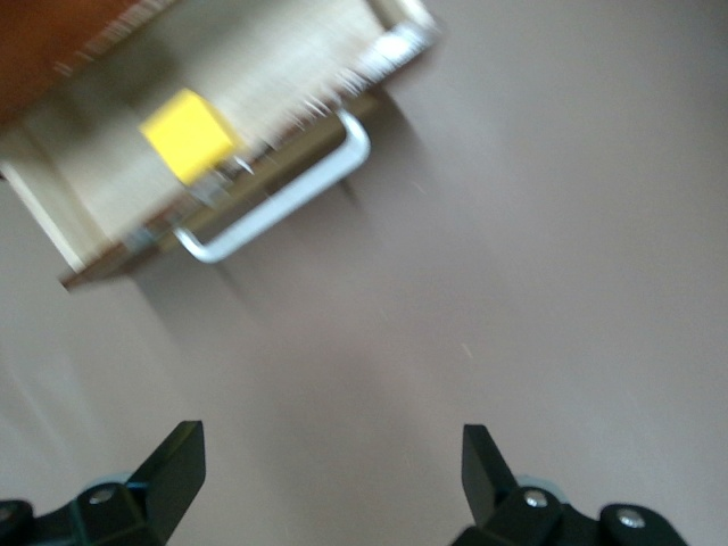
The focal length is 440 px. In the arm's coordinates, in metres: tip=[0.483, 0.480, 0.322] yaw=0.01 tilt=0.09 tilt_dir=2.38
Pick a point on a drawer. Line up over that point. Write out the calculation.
Drawer: at (281, 65)
Going straight down, the gripper lands at: (374, 312)
Error right in the picture ≈ -0.068 m
Error up in the picture ≈ 0.223 m
Picture right, in the arm's axes = (cos(yaw), sin(yaw)) = (cos(0.01), sin(0.01)) = (1.000, 0.010)
Picture up, in the arm's axes = (-sin(yaw), cos(yaw)) = (-0.010, 1.000)
Move = error right × picture right + error up × picture up = -0.068 × (1.000, 0.010) + 0.223 × (-0.010, 1.000) = (-0.070, 0.222) m
Target = tip + move = (0.483, 0.480) + (-0.070, 0.222) = (0.413, 0.702) m
Length of the move = √((-0.070)² + 0.222²) = 0.233 m
Lined up before moving (within 0.02 m)? 0.233 ≥ 0.02, so no
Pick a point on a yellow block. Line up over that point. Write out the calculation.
Yellow block: at (188, 131)
Going straight down, the gripper lands at: (374, 312)
Error right in the picture ≈ -0.127 m
Error up in the picture ≈ 0.158 m
Picture right, in the arm's axes = (cos(yaw), sin(yaw)) = (cos(0.01), sin(0.01)) = (1.000, 0.010)
Picture up, in the arm's axes = (-sin(yaw), cos(yaw)) = (-0.010, 1.000)
Move = error right × picture right + error up × picture up = -0.127 × (1.000, 0.010) + 0.158 × (-0.010, 1.000) = (-0.129, 0.157) m
Target = tip + move = (0.483, 0.480) + (-0.129, 0.157) = (0.354, 0.637) m
Length of the move = √((-0.129)² + 0.157²) = 0.203 m
Lined up before moving (within 0.02 m)? 0.203 ≥ 0.02, so no
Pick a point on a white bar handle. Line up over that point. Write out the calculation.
White bar handle: at (347, 158)
Going straight down, the gripper lands at: (374, 312)
Error right in the picture ≈ -0.012 m
Error up in the picture ≈ 0.138 m
Picture right, in the arm's axes = (cos(yaw), sin(yaw)) = (cos(0.01), sin(0.01)) = (1.000, 0.010)
Picture up, in the arm's axes = (-sin(yaw), cos(yaw)) = (-0.010, 1.000)
Move = error right × picture right + error up × picture up = -0.012 × (1.000, 0.010) + 0.138 × (-0.010, 1.000) = (-0.013, 0.138) m
Target = tip + move = (0.483, 0.480) + (-0.013, 0.138) = (0.470, 0.618) m
Length of the move = √((-0.013)² + 0.138²) = 0.139 m
Lined up before moving (within 0.02 m)? 0.139 ≥ 0.02, so no
